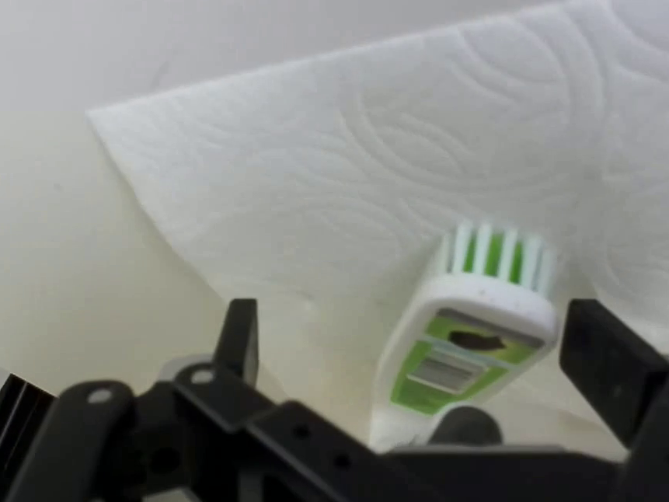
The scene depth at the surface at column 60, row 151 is 7.3 inches.
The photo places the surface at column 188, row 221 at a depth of 7.9 inches.
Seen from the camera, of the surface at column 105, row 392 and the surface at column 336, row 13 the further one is the surface at column 336, row 13.
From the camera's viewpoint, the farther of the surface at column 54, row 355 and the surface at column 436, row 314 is the surface at column 54, row 355.
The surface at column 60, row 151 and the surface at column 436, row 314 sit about 5.2 inches from each other.
